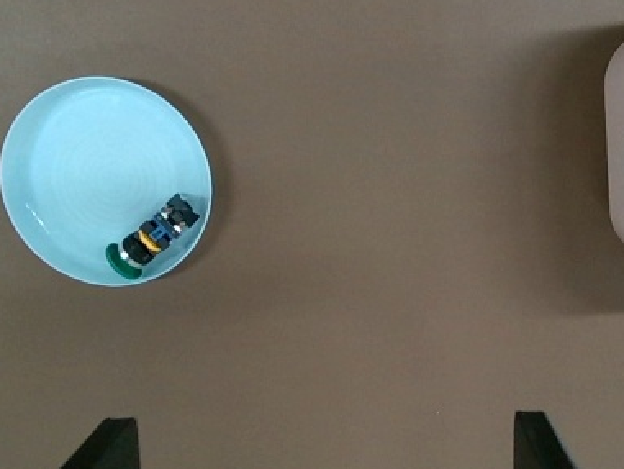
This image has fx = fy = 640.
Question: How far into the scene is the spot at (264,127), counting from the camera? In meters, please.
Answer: Around 0.557 m

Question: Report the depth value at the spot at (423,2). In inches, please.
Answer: Around 20.3 in

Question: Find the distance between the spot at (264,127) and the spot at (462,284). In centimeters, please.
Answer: Around 22.8 cm

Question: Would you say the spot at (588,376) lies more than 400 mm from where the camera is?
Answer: Yep

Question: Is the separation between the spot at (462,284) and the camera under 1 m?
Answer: Yep

